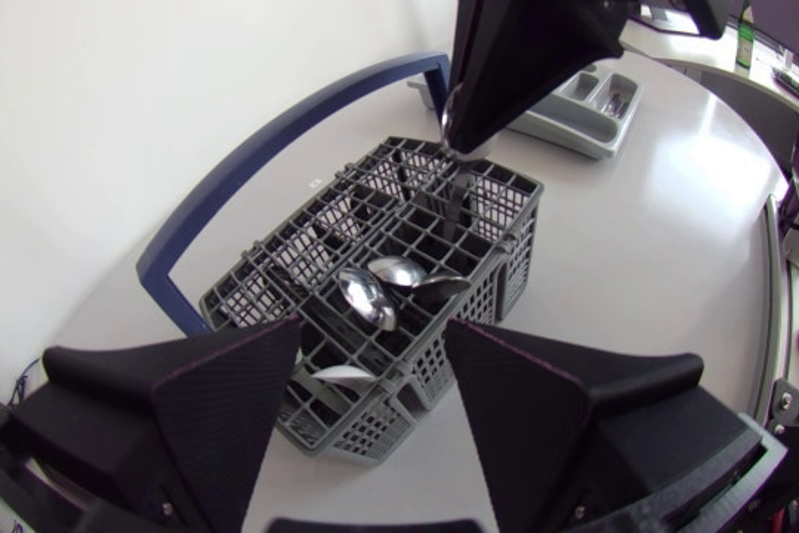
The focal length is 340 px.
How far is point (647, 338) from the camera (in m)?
0.213
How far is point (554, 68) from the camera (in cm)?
9.7
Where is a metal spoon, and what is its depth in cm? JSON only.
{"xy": [360, 286], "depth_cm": 15.4}
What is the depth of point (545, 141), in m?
0.421
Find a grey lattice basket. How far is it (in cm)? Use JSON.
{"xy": [373, 216], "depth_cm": 23.1}
